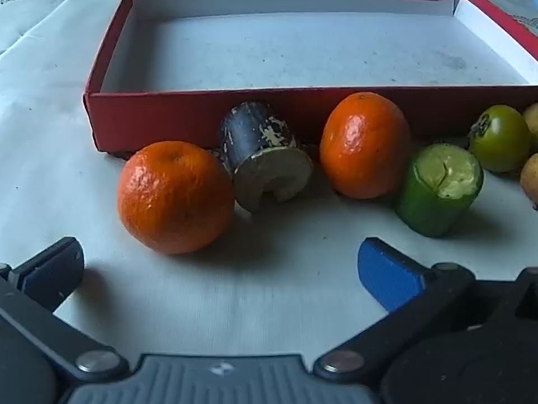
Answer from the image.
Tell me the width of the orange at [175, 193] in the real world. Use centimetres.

4.3 cm

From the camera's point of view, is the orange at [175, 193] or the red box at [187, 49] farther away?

the red box

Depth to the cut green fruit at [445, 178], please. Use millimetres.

148 mm

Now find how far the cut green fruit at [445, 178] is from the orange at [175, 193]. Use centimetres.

10.5 cm

